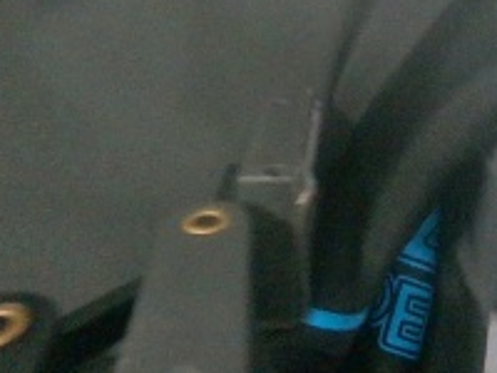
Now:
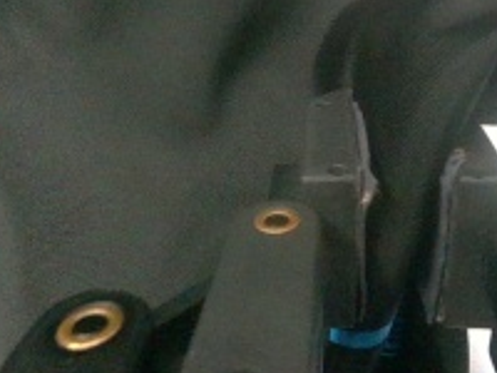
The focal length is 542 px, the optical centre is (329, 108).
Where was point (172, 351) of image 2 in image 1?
on the gripper
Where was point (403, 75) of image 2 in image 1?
moved
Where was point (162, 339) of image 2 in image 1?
on the gripper
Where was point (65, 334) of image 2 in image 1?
on the gripper
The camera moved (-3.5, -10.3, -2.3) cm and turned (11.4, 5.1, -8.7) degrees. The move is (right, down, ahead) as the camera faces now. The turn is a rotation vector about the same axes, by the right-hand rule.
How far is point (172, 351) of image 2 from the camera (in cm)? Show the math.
Match in image 1: it moves with the camera, so can't triangulate
Depth ≈ 6.1 cm
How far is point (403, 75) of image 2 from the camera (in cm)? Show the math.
Match in image 1: it moved, so can't triangulate
Depth ≈ 9.4 cm
